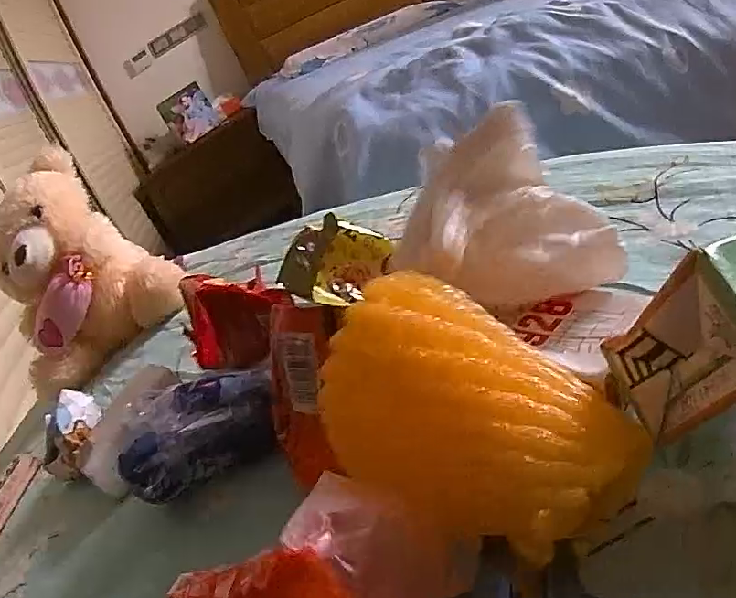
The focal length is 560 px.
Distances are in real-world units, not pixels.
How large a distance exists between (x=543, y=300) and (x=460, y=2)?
2.282 metres

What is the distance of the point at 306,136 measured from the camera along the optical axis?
2.228 ft

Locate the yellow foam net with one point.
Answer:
[472,411]

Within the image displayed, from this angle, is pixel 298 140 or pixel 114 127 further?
pixel 114 127

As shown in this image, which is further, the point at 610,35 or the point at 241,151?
the point at 241,151

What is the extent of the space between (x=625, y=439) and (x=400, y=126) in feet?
1.482

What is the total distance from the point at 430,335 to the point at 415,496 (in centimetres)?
3.7

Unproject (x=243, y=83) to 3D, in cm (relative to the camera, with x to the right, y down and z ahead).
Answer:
(-59.7, -96.5, 236.8)

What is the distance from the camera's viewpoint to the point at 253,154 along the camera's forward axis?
2.211 metres

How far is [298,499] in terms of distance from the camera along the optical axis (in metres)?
0.214

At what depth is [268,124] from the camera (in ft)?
5.699

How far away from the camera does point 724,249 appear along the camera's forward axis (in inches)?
4.16

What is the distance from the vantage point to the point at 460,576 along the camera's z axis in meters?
0.111

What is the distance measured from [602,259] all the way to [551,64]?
1.375 feet

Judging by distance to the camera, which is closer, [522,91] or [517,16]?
[522,91]

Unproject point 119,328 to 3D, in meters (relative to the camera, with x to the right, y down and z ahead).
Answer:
(-0.241, 0.017, 0.505)

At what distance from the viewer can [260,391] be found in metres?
0.234

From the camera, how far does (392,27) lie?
1992 mm
